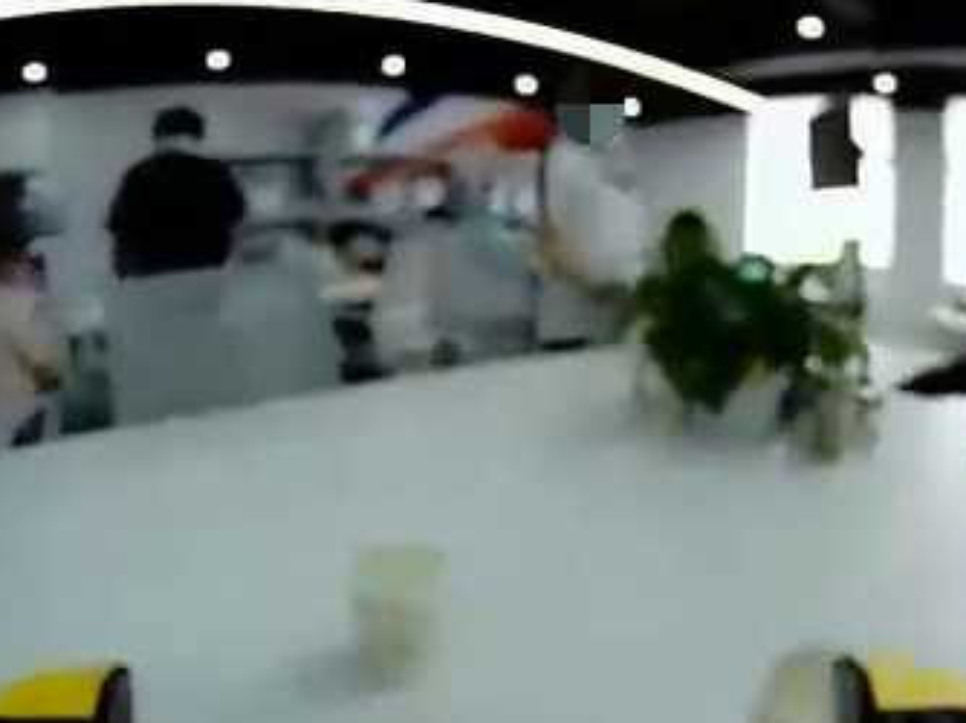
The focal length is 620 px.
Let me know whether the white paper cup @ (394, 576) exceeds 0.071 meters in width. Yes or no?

no

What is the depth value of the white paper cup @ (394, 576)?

About 39.5 centimeters from the camera.

